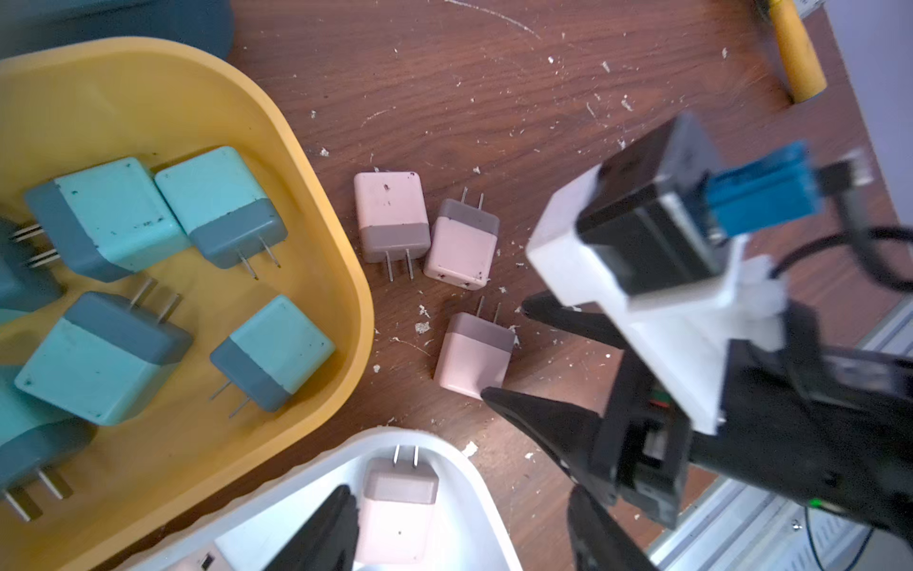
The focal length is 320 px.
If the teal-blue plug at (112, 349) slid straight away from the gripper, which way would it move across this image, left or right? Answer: left
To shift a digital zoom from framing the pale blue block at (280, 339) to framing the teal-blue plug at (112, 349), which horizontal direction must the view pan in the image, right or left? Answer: left
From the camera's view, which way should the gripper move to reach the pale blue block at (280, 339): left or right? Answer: left
